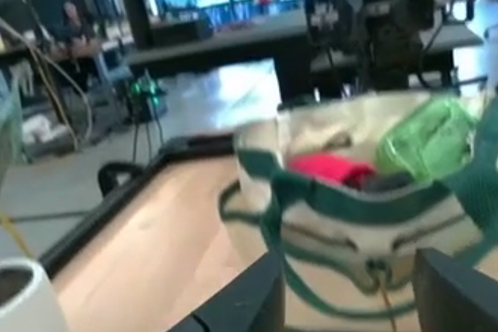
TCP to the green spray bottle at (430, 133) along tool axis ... 20.4 centimetres
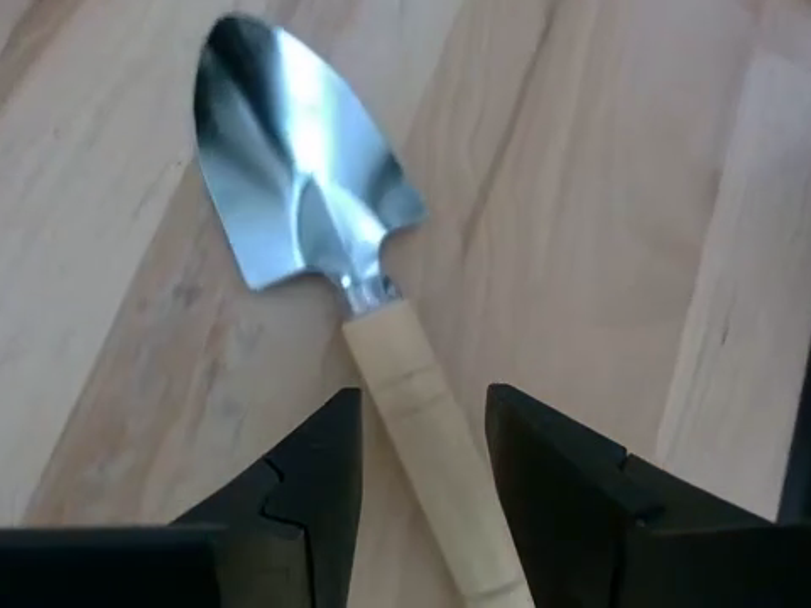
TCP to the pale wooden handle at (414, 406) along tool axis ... 1.6 centimetres
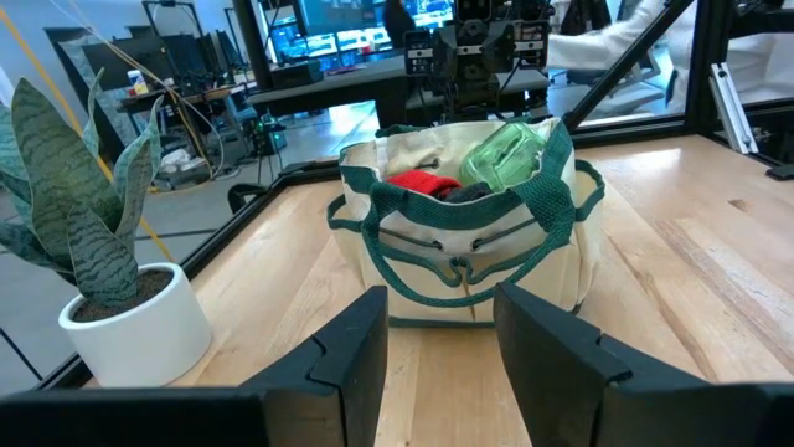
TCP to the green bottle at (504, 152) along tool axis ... 20.8 centimetres
